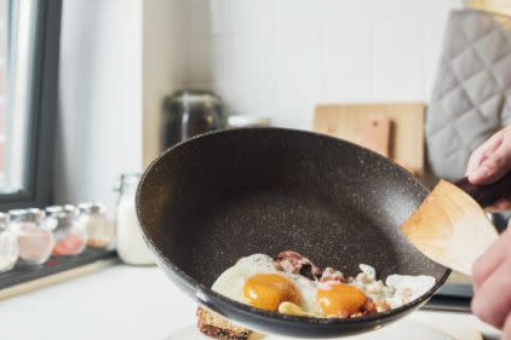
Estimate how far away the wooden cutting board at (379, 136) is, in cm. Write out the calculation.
Edge pixels: (312, 128), (424, 128)
Real size ≈ 29.6 cm
Apparent size = 424 - 312 = 112 px
Focal length ≈ 600 px
Depth = focal length · real size / apparent size = 600 · 29.6 / 112 = 158.6 cm
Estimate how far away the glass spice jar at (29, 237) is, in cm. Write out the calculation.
Edge pixels: (26, 208), (39, 266)
Real size ≈ 11.3 cm
Apparent size = √((39 - 26)² + (266 - 208)²) = 59 px
Depth = focal length · real size / apparent size = 600 · 11.3 / 59 = 114.9 cm
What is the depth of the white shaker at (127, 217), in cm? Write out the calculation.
Edge pixels: (123, 173), (138, 266)
Real size ≈ 21.2 cm
Apparent size = √((138 - 123)² + (266 - 173)²) = 94 px
Depth = focal length · real size / apparent size = 600 · 21.2 / 94 = 135.3 cm
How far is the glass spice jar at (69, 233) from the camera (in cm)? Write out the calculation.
Edge pixels: (66, 205), (66, 256)
Real size ≈ 10.9 cm
Apparent size = 256 - 205 = 51 px
Depth = focal length · real size / apparent size = 600 · 10.9 / 51 = 128.2 cm
